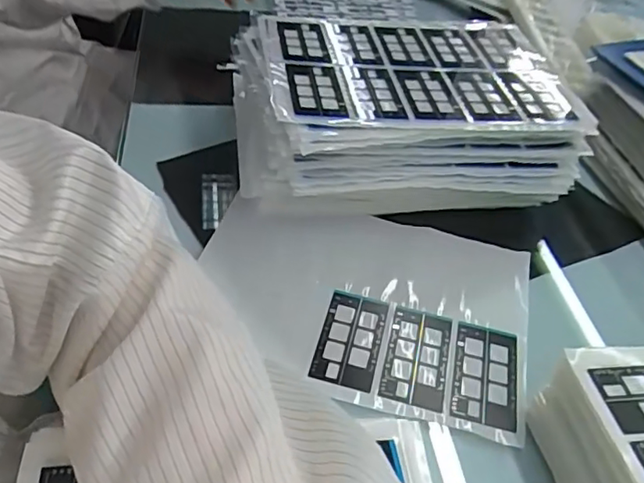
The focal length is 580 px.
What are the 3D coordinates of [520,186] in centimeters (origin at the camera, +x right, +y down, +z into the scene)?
(17.7, -4.8, 53.1)

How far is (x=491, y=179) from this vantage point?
1.724 feet

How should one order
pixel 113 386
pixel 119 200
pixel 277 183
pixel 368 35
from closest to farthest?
pixel 113 386
pixel 119 200
pixel 277 183
pixel 368 35

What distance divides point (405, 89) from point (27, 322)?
0.380 meters

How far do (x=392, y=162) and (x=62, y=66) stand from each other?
743 millimetres

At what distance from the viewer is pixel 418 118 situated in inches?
19.24

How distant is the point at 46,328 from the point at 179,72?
64.2cm

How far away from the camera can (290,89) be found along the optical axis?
515mm

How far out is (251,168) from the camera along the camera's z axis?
0.518 meters

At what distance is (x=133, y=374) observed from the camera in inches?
9.64

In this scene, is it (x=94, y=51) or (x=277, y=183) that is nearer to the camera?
(x=277, y=183)

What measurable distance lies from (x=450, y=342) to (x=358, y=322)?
7.2cm

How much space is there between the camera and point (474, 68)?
1.862 ft

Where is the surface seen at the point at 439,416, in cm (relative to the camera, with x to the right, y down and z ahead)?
(8.1, 12.1, 39.4)

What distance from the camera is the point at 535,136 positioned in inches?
20.26

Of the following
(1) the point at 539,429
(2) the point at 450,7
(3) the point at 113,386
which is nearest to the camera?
(3) the point at 113,386

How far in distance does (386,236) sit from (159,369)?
33.4cm

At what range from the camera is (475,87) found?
547mm

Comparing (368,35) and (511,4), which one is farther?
(511,4)

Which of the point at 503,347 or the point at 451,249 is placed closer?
the point at 503,347

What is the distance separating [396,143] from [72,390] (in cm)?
32.9

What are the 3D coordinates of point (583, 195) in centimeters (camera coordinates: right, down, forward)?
(26.1, -4.4, 59.6)

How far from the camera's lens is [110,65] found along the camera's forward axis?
46.45 inches
